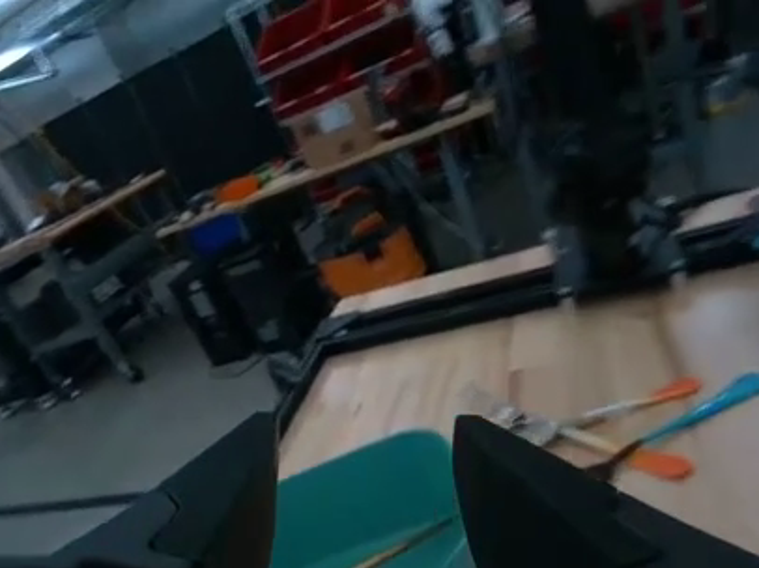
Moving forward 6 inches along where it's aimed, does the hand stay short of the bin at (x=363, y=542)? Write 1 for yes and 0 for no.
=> 1
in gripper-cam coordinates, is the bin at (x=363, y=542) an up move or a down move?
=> down
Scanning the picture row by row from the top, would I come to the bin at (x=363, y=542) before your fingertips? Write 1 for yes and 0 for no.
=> 0
